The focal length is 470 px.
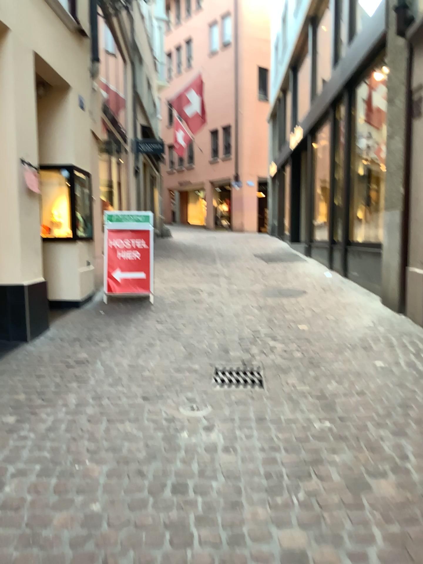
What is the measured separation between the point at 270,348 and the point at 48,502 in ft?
7.90

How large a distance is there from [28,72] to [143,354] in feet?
9.32

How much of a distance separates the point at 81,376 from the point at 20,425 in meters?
0.74

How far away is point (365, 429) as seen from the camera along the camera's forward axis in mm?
2494

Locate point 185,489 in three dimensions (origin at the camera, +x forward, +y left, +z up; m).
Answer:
(2.03, 0.11, -0.93)

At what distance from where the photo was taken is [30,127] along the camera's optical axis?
4.39 m

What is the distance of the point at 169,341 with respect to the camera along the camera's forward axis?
420cm

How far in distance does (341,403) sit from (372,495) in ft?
2.96

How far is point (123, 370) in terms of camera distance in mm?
3467

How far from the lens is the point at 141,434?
8.23 feet

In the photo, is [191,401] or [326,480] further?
[191,401]

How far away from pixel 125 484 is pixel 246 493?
532mm

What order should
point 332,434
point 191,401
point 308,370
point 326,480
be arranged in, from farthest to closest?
point 308,370 > point 191,401 > point 332,434 > point 326,480

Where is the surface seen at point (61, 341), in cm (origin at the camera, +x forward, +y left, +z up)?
(413, 132, -58)

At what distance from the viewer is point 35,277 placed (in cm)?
452

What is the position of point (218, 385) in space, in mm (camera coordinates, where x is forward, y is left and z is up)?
(3195, -51, -750)

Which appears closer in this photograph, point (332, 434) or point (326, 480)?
point (326, 480)

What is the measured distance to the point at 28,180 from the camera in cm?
438

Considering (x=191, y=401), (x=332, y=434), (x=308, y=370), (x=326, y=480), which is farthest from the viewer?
(x=308, y=370)

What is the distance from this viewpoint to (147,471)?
2.16 m

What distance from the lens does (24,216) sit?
4.33 meters

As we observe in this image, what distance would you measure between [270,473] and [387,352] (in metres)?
1.97
